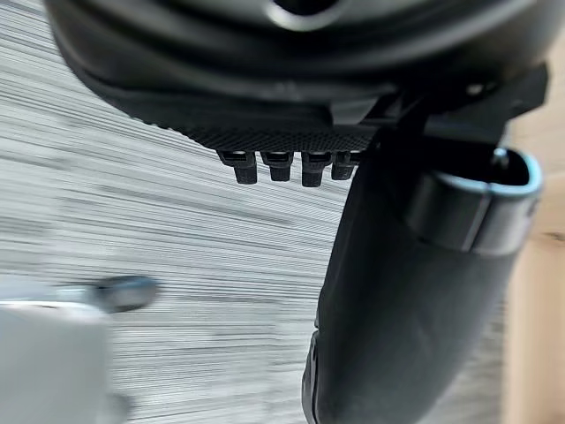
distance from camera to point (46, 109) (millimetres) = 482
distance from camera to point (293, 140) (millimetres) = 67
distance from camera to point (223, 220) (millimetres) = 619
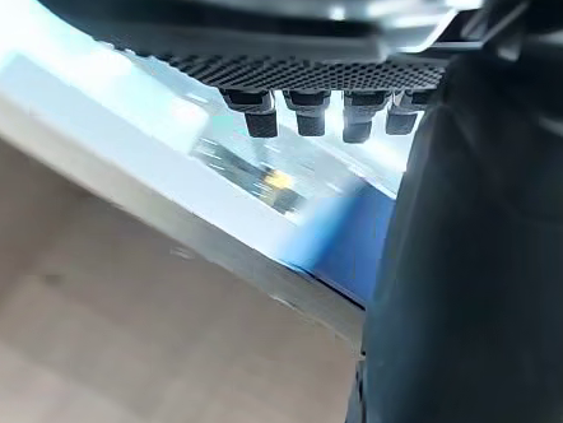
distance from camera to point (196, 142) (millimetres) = 236
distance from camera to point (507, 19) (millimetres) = 43
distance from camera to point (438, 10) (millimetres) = 44
